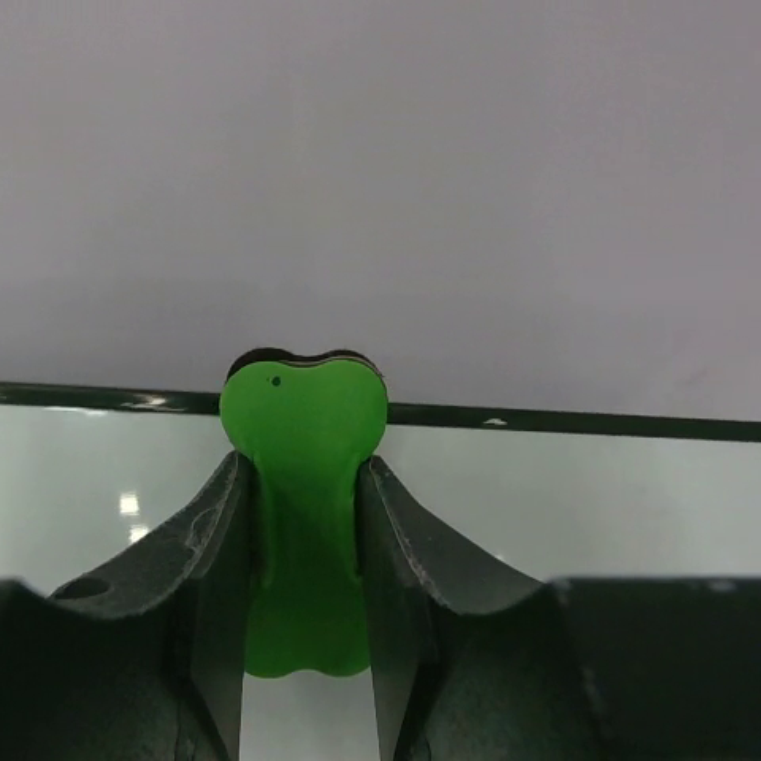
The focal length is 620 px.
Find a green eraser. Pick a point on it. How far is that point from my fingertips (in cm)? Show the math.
Where the fingertips would meet: pixel (306, 468), depth ~ 14.9 cm
Green eraser: pixel (303, 460), depth ~ 13.5 cm
Ahead = object depth - fingertip depth = 13.5 - 14.9 = -1.4 cm
Right of the fingertips ~ 0.0 cm
Down from the fingertips ~ -0.4 cm
Straight-line distance = sqrt(ahead**2 + right**2 + down**2) = sqrt((-1.4)**2 + 0.0**2 + (-0.4)**2) = 1.5 cm
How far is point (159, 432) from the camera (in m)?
0.159
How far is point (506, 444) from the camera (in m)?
0.157
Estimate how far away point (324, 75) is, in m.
0.240
